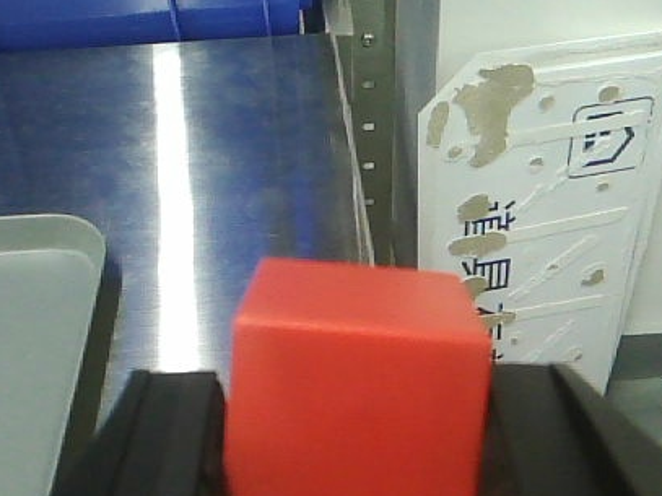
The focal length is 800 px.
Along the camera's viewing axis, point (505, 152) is 89.5cm out.
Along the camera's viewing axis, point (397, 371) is 9.6cm out.
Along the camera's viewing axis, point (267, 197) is 43.4cm out.
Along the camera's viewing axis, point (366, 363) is 9.6cm out.
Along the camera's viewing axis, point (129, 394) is 10.1cm out.
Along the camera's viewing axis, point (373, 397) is 9.7cm out.
